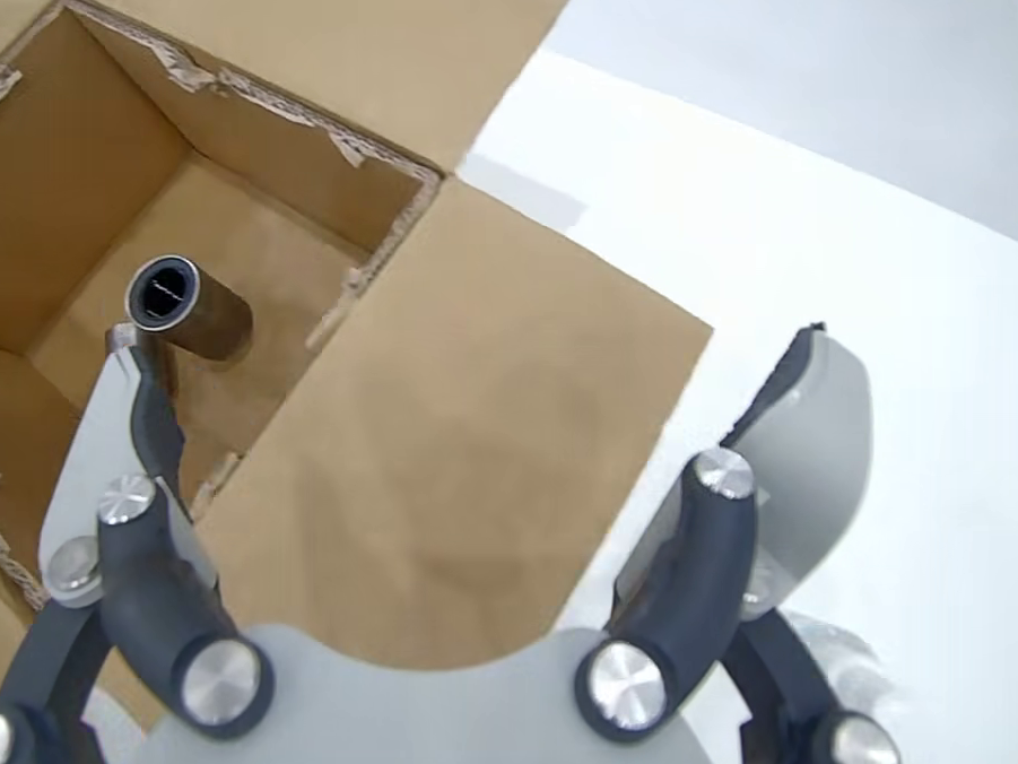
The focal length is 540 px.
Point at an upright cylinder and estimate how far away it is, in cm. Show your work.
Pixel: (190, 309)
Endpoints: (132, 279), (250, 333)
Span in pixels = sqrt((250 - 132)**2 + (333 - 279)**2) = 130 px
Physical span ~ 8.1 cm
Depth = focal length * physical span / span in pixels = 540 * 8.1 / 130 = 33.6 cm
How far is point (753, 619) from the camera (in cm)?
7.7
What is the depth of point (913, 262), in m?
0.325
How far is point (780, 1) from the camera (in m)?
1.170
